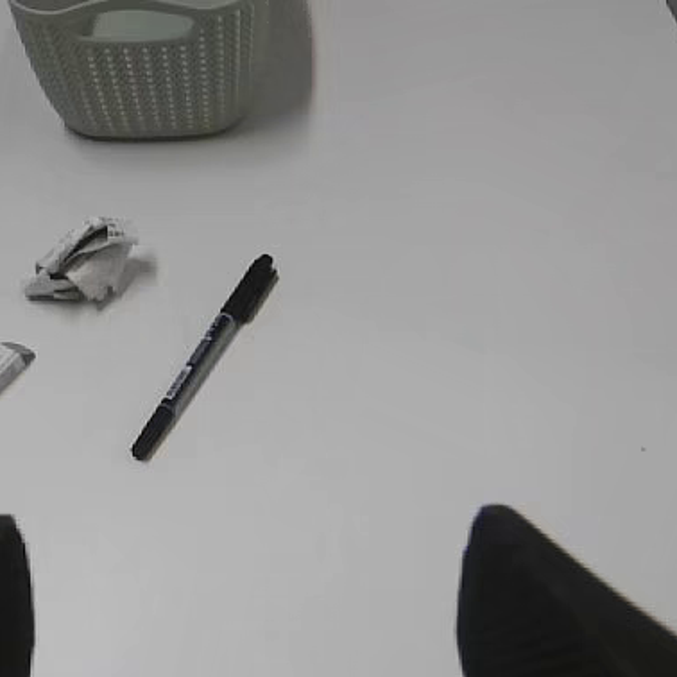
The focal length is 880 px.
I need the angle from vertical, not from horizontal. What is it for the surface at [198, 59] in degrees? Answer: 3
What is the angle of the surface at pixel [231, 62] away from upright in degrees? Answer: 6
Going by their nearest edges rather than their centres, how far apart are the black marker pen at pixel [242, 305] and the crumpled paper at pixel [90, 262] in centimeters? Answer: 5.5
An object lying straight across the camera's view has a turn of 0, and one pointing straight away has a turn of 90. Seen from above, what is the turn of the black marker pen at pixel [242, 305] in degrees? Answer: 66
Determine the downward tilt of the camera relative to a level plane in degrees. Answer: 49
